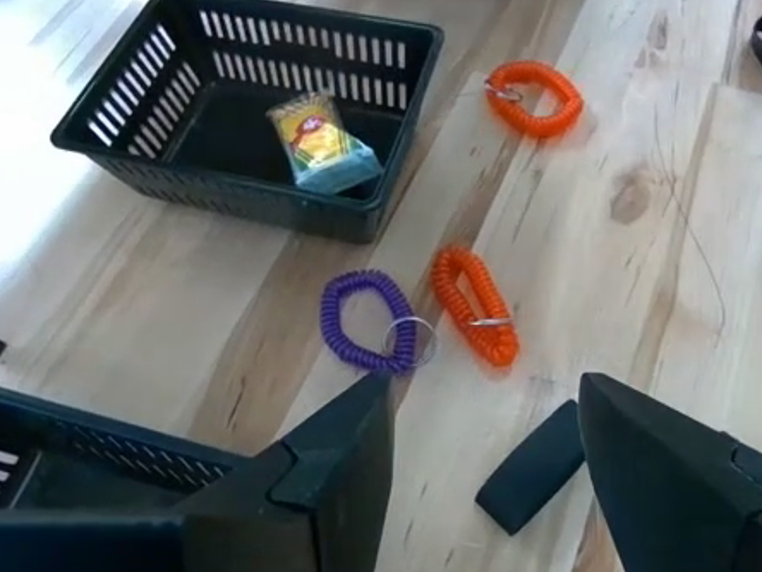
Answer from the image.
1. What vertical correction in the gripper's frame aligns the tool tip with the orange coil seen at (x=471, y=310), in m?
Go 0.033 meters down.
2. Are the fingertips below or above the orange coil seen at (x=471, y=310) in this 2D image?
In the 2D image, the fingertips are below the orange coil seen at (x=471, y=310).
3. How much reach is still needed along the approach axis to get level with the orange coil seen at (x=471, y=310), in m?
Roughly 0.140 meters ahead of the tips.
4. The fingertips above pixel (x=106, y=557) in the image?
Yes.
